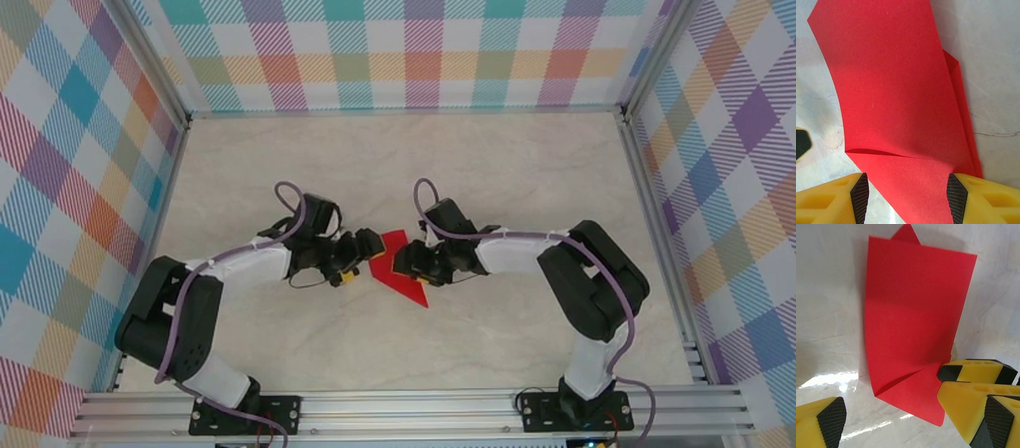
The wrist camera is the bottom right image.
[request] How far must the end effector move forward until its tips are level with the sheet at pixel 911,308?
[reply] Around 0.059 meters to go.
